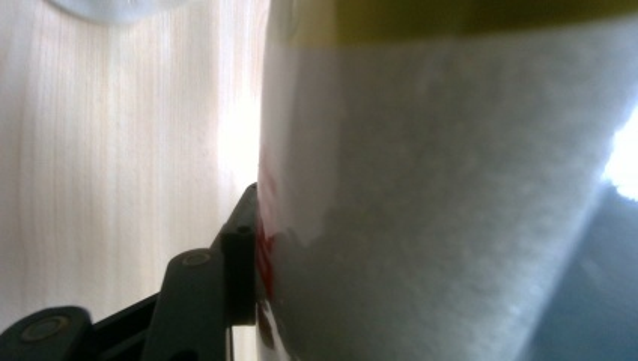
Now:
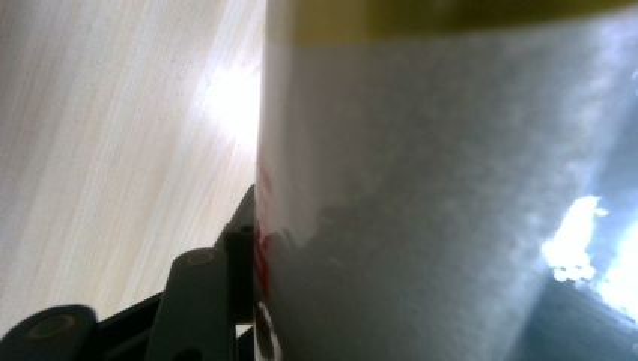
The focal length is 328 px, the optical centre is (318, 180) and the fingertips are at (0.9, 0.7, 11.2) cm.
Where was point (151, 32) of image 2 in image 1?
[165, 110]
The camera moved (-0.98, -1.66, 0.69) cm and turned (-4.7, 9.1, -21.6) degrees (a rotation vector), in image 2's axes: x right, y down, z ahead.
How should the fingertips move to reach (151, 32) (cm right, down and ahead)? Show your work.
In image 1: (165, 110)
Lens distortion: small
Corrected for the turn = (165, 110) rotated by (4.7, -9.1, 21.6) degrees = (139, 6)
Parallax in y = 6 - 32 = -26 px
Pixels from centre = 6 - 180 = -174 px
Depth = (focal length * move down - pixels from centre * move ahead) / parallax = (328 * (-1.66) - (-174) * 0.69) / (-26) = (-544.48 - (-120.06)) / (-26) = -424.42 / (-26) = 16.3 cm
Right of the camera = (x - centre x) * depth / focal length = (151 - 318) * 16.3 / 328 = -8.3 cm
Down from the camera = (y - centre y) * depth / focal length = (32 - 180) * 16.3 / 328 = -7.4 cm
From the fingertips = (right, down, depth) - fingertips = (-8.3, -7.4, 16.3) - (0.9, 0.7, 11.2) = (-9.2, -8.1, 5.1) cm
If I closed now, would that point be between the fingertips? no
